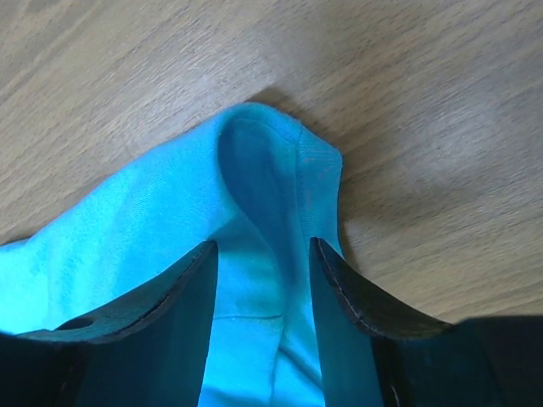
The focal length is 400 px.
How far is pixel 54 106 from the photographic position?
0.574ft

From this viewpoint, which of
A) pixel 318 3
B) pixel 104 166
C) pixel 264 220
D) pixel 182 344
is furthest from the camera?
pixel 104 166

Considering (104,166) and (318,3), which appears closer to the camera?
(318,3)

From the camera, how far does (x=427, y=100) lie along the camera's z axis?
138 mm

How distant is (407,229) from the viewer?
0.522 feet

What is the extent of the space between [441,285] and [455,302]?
0.010 meters

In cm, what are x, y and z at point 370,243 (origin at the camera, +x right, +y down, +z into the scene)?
(4.1, 1.7, 16.6)

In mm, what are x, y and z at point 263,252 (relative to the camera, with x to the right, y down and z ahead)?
(-3, 19, 156)

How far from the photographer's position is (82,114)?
0.173 metres

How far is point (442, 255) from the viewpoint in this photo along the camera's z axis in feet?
0.525

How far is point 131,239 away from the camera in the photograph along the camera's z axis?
16.2 cm

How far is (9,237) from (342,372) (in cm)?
21.0

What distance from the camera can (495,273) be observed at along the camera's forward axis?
15.8 centimetres

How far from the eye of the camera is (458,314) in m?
0.169

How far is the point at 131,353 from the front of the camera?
61 millimetres

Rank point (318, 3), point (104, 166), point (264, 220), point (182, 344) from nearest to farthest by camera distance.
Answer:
1. point (182, 344)
2. point (318, 3)
3. point (264, 220)
4. point (104, 166)

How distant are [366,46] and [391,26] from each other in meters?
0.010

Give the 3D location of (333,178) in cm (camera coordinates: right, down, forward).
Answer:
(2.4, -1.0, 15.1)

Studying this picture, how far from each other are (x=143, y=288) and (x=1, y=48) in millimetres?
142

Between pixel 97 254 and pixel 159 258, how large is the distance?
0.031m

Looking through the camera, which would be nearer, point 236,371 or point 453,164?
point 453,164

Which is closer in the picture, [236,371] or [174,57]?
[174,57]

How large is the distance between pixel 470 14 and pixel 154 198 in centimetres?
12.7
